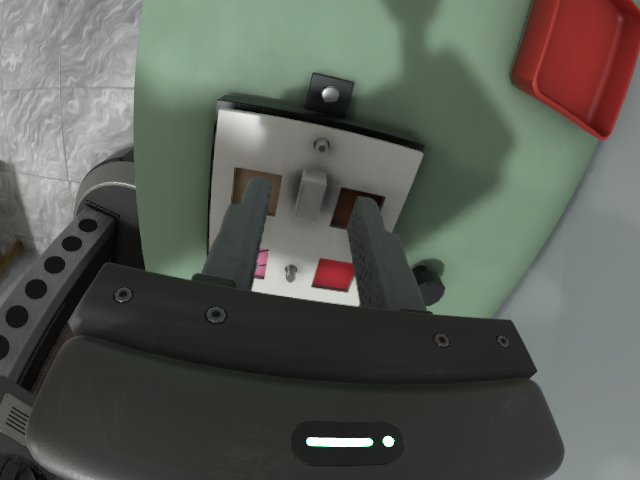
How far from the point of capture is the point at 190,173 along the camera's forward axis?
0.19 m

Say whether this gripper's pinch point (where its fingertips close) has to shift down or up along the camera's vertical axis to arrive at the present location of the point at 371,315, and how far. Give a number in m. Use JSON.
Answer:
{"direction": "down", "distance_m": 0.035}

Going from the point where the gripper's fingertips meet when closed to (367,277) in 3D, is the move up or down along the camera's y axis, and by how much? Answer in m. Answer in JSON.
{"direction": "down", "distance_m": 0.031}

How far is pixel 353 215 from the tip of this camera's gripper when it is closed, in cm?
2.2

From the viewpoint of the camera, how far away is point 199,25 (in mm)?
133

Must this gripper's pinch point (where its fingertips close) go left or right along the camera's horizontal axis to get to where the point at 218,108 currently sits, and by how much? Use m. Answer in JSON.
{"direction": "left", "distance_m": 0.050}

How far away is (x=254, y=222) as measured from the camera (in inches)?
4.34

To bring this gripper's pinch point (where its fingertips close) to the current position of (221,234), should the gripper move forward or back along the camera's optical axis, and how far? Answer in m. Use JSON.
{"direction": "back", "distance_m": 0.052}

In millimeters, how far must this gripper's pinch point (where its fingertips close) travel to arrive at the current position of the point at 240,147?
47

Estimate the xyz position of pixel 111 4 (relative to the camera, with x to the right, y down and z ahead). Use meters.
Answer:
(-0.677, -0.765, 0.633)

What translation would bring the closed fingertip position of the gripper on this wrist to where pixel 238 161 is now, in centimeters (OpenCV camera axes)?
(-3.8, -2.3, 0.2)

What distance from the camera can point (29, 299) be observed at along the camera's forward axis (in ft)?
1.57

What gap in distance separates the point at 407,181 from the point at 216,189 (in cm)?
10.5

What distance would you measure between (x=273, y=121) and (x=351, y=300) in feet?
0.44

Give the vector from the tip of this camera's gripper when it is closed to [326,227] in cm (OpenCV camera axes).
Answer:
(0.8, 1.0, 2.8)

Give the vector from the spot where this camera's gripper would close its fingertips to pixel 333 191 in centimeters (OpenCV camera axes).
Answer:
(1.2, -0.9, 1.5)

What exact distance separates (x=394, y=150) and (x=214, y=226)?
11.1cm

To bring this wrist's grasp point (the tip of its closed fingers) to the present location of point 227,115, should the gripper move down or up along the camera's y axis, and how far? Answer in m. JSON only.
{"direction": "up", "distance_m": 0.044}

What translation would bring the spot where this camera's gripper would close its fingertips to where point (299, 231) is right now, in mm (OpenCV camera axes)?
(-8, 13, 29)

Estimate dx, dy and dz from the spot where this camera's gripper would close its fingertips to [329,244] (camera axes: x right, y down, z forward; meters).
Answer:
(0.010, 0.020, 0.035)
